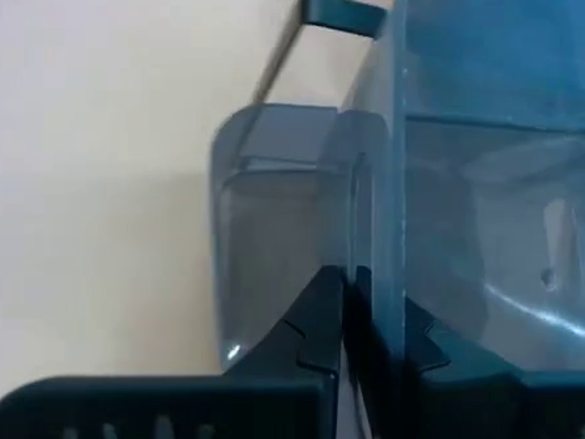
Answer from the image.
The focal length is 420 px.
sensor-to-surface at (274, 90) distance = 31 cm
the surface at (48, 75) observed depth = 27 cm
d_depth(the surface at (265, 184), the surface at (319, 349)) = 14 cm
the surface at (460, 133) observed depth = 15 cm
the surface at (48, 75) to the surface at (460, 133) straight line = 25 cm
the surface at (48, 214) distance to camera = 26 cm
